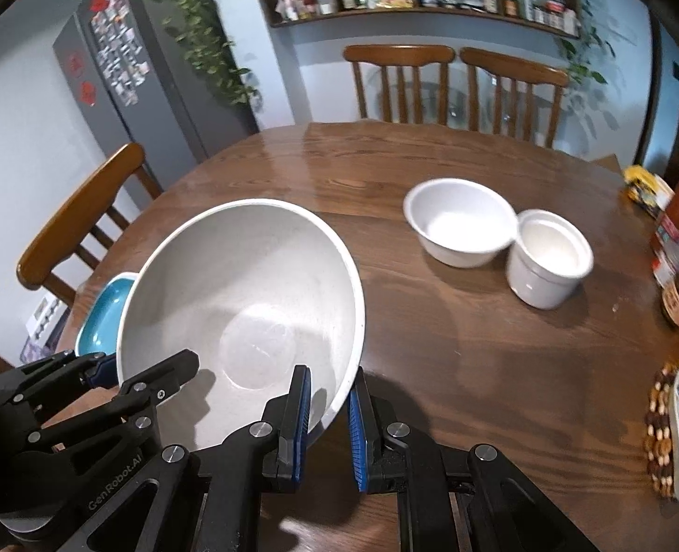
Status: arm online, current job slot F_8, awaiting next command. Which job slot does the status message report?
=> F_8
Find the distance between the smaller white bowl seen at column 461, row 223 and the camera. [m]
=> Roughly 0.315 meters from the viewpoint.
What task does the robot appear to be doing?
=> It seems to be picking up or moving a large white bowl at the table.
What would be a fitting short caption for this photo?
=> Robot grippers at a dining table
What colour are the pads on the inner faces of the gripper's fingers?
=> Blue
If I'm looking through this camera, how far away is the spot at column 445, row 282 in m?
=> Depth: 0.276 meters.
